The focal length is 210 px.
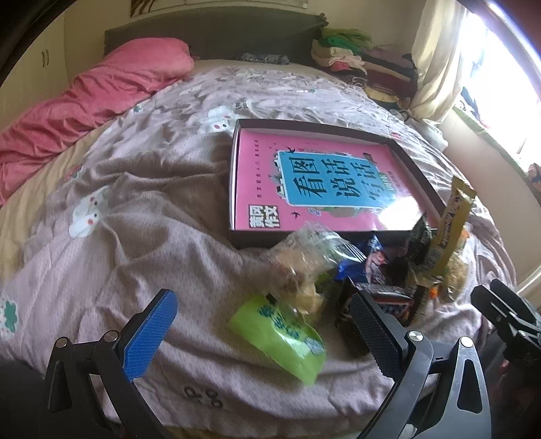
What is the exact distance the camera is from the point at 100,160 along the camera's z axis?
0.225 m

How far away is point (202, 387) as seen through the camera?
0.371ft

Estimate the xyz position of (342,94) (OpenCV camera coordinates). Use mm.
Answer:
(323, -580, 702)

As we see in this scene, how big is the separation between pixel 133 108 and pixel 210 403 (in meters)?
0.641

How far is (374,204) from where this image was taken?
24.8cm

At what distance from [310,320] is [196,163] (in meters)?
0.210

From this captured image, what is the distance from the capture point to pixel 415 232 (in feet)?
0.559

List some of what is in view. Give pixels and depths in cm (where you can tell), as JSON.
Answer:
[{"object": "chocolate bar", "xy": [389, 301], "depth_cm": 13.7}, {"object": "shallow dark box", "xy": [410, 168], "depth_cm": 29.4}, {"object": "tall gold packet", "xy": [450, 230]}, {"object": "clear cracker bag", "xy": [304, 263]}, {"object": "pink book", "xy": [304, 182], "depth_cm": 25.9}, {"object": "green packet", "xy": [281, 338], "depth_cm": 13.0}]

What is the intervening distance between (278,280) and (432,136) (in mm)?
1570

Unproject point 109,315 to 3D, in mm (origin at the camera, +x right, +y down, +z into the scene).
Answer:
(-130, 70, 127)

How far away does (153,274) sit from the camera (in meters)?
0.152

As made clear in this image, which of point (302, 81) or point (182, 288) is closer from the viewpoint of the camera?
point (182, 288)

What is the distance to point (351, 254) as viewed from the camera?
151 millimetres

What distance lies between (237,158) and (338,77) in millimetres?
1584

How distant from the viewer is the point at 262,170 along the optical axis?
0.266m

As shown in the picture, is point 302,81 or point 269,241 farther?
point 302,81

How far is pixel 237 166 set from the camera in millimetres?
265

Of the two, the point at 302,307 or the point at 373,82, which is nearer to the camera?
the point at 302,307
